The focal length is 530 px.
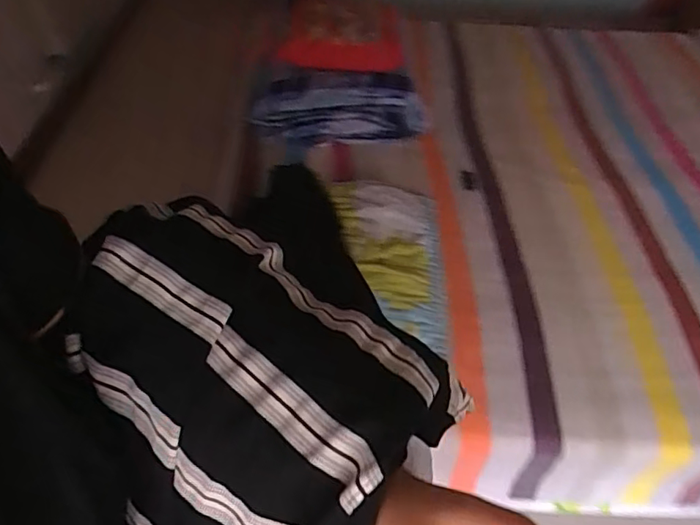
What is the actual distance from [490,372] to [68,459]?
3.127 ft

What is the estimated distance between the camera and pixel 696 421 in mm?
1023

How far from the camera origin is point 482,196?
135.1cm

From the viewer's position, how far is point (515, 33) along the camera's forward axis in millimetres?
1651

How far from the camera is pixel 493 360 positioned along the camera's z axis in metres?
1.097

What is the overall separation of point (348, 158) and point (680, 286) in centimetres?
86.0

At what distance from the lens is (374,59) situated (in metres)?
1.370

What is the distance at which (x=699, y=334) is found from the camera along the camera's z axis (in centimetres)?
118.2

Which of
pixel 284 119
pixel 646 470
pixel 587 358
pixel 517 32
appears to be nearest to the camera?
pixel 646 470

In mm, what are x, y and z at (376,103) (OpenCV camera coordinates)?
(67, -402, 1344)

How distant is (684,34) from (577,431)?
4.459 feet

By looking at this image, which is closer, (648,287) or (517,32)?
(648,287)

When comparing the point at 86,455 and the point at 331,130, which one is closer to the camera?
the point at 86,455

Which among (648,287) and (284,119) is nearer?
(648,287)

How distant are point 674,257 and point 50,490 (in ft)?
4.648

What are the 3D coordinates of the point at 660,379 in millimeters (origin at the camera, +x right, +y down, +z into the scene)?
(612, 230, 1045)

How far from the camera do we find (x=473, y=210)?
4.515ft

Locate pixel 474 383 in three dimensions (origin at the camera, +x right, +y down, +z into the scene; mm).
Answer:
(246, 240, 1051)

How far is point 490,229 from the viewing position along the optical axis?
128.0 centimetres

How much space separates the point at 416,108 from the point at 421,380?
1150 mm

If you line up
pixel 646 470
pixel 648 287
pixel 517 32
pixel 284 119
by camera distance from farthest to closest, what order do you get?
pixel 517 32, pixel 284 119, pixel 648 287, pixel 646 470

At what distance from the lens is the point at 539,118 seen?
1501 mm

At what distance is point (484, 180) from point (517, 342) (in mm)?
438
